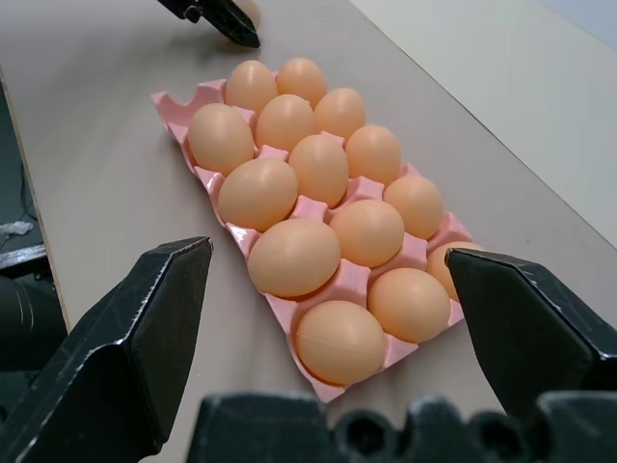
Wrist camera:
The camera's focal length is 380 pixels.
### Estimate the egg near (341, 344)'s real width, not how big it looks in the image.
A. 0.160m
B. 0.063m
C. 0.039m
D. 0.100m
C

